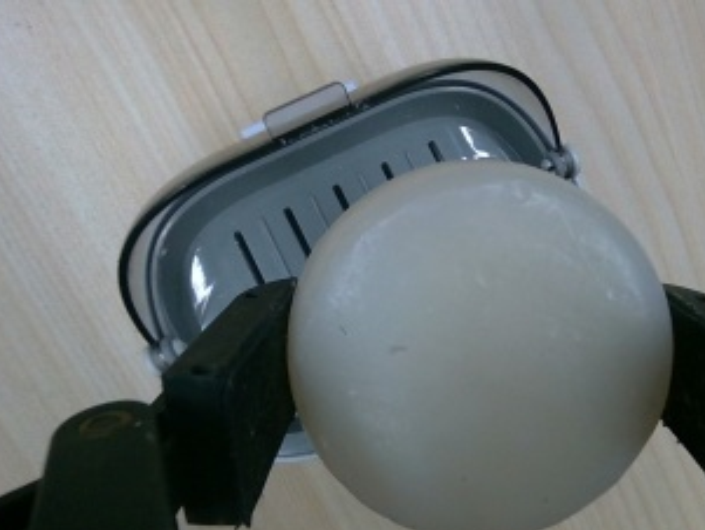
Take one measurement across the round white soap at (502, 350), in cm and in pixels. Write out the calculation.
Actual size: about 6.2 cm
Edge pixels: (289, 350), (671, 350)
Apparent size = 671 - 289 = 382 px
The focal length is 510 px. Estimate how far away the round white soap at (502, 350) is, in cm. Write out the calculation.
Depth = focal length * actual size / apparent size = 510 * 6.2 / 382 = 8.3 cm
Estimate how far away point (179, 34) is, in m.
0.168
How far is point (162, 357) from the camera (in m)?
0.126
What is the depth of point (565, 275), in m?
0.077
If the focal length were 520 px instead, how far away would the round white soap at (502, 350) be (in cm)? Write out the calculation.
Depth = focal length * actual size / apparent size = 520 * 6.2 / 382 = 8.4 cm
